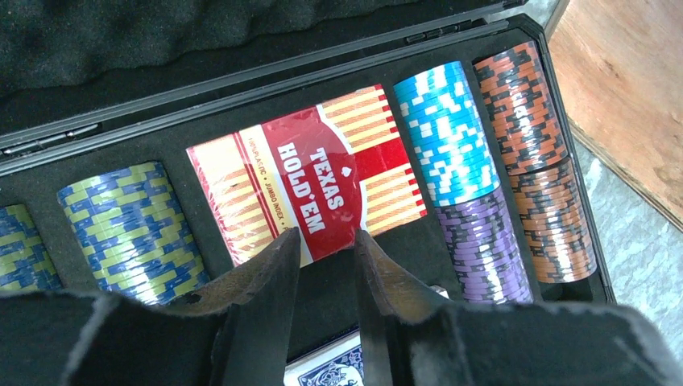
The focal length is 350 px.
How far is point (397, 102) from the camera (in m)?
0.179
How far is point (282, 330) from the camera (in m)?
0.108
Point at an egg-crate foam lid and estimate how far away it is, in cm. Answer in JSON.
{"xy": [161, 32], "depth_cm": 14.0}
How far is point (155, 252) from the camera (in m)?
0.132
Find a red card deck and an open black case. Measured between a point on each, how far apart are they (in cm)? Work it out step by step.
Red card deck: pixel (314, 172), depth ≈ 15.6 cm
Open black case: pixel (242, 88), depth ≈ 15.5 cm
Offset in the image plane ≈ 4.9 cm
Depth offset = 15.6 − 15.5 = 0.1 cm
Total distance = √(offset in the image plane² + depth offset²) = √(4.9² + 0.1²) = 4.9 cm
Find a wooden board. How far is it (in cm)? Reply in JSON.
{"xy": [627, 96], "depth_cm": 28.4}
